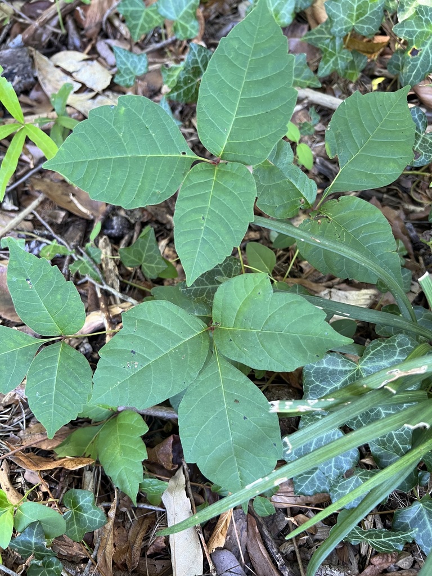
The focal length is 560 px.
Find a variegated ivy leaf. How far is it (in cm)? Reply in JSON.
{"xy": [187, 75], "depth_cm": 51.0}
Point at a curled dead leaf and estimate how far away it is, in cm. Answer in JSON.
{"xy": [49, 462], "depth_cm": 43.3}
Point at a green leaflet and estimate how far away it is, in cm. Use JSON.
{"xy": [125, 154], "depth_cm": 32.3}
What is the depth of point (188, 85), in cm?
51.6
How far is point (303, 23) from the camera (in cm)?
55.9
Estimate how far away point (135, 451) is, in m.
0.391
